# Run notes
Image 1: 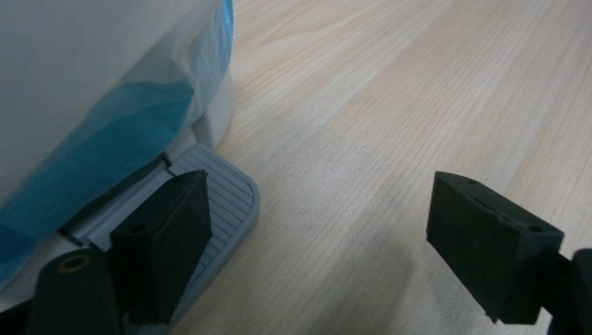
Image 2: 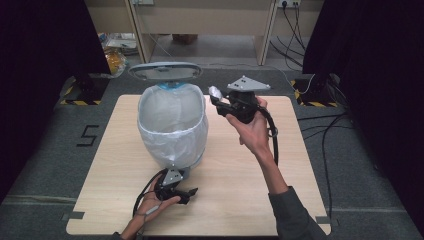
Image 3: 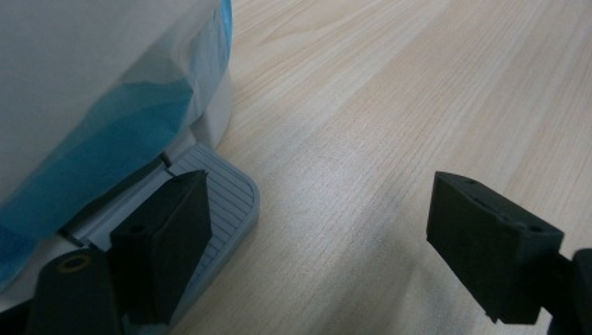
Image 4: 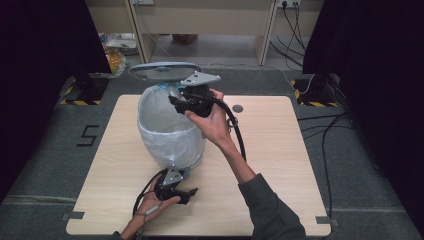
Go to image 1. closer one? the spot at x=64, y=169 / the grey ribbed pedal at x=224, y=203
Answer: the spot at x=64, y=169
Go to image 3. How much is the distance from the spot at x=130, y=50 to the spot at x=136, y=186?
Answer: 2.6 inches
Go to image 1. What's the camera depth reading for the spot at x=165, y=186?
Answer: 3.3 inches
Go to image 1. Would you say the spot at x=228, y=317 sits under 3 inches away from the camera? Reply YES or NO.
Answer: NO
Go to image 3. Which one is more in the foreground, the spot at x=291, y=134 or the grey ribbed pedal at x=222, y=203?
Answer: the grey ribbed pedal at x=222, y=203
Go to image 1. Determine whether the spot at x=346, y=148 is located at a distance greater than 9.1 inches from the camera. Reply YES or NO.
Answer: NO
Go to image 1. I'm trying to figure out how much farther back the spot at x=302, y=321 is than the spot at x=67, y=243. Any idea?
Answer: 0.9 inches
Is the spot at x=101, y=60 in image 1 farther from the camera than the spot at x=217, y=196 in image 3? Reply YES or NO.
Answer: NO
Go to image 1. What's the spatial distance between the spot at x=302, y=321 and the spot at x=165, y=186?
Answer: 2.5 inches
